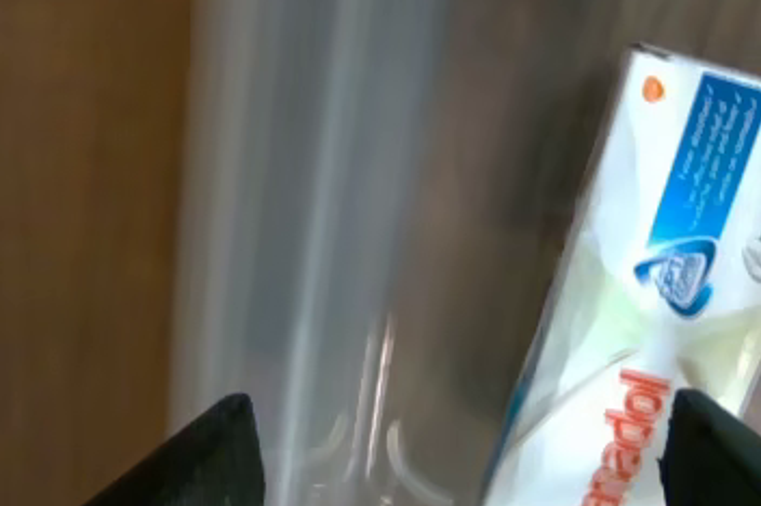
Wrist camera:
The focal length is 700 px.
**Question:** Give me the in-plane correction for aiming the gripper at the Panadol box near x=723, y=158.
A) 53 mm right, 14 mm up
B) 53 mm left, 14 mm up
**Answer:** A)

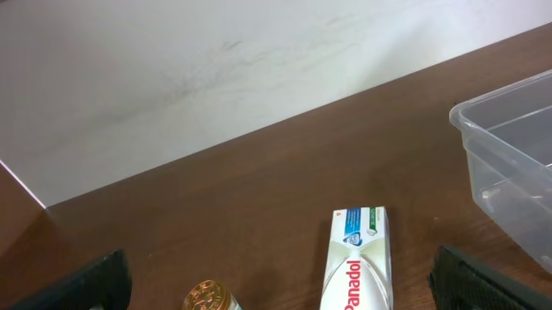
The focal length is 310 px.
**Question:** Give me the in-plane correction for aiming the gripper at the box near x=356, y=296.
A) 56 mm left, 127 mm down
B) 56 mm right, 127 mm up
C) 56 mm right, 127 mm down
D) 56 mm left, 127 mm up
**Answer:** C)

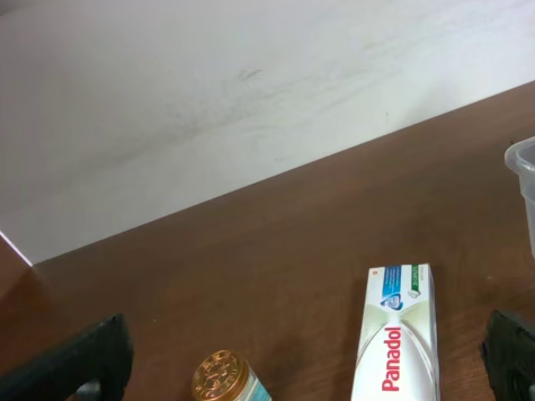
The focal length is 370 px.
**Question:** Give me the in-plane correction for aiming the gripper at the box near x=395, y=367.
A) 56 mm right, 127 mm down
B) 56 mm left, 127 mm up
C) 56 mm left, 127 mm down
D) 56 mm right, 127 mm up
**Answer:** A)

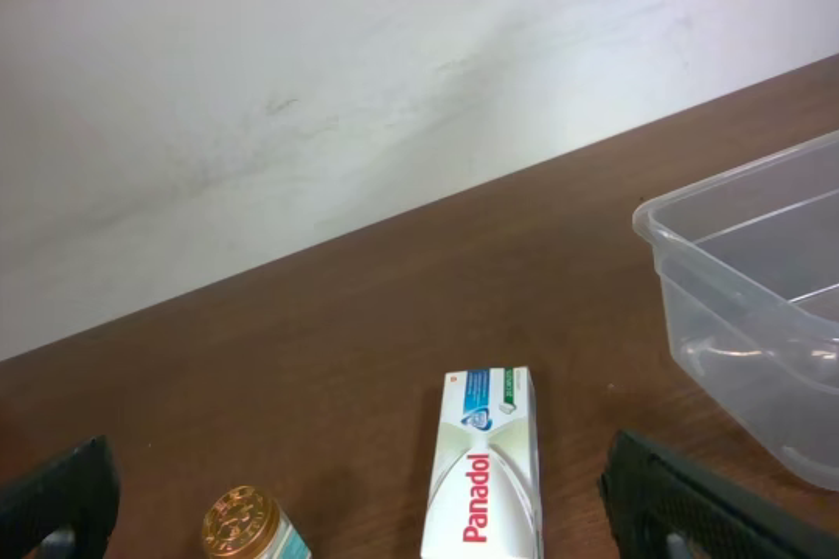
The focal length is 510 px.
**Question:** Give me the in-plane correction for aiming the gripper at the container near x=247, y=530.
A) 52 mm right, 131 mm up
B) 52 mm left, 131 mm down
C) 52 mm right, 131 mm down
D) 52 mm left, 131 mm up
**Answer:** B)

